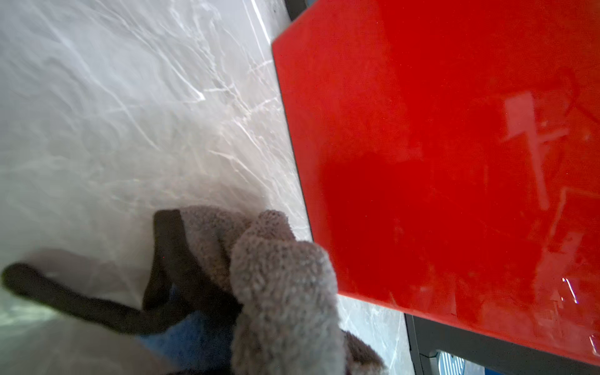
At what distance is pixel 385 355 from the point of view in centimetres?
21.2

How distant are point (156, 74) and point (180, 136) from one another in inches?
1.18

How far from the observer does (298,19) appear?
0.439 ft

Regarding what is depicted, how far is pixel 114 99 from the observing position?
0.093 metres

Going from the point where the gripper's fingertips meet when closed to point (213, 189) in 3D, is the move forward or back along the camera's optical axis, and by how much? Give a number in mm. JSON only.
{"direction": "forward", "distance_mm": 21}

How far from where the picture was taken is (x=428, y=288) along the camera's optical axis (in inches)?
4.33

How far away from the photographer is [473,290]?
0.319 feet

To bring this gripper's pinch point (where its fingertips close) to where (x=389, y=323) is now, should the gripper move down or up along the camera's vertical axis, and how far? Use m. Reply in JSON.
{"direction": "down", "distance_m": 0.088}

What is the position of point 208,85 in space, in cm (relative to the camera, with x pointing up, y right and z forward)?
(5.3, -4.9, 12.1)

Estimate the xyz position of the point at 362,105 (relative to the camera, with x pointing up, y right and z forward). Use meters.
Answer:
(0.041, 0.038, 0.116)

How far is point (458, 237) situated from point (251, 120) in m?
0.128

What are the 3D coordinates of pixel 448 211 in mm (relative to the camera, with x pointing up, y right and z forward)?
(-12, 72, 98)

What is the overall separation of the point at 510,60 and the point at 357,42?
2.54 inches

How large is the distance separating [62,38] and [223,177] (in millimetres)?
82

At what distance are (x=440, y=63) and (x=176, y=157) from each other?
12.9 centimetres

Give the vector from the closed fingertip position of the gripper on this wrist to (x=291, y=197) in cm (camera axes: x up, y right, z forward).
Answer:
(4.2, -0.2, 5.6)

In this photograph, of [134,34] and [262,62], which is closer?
[134,34]

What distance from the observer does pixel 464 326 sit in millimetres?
102

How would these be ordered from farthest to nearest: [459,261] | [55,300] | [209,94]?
[209,94] → [459,261] → [55,300]

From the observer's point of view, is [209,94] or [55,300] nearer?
[55,300]

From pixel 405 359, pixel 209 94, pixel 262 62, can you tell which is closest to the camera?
pixel 209 94

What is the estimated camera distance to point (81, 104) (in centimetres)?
8.6

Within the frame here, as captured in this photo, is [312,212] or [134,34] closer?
[134,34]

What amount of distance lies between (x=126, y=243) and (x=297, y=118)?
4.59 inches

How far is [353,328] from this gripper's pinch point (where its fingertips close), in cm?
12.3

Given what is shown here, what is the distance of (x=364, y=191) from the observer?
0.125 m

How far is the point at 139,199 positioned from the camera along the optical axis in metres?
0.095
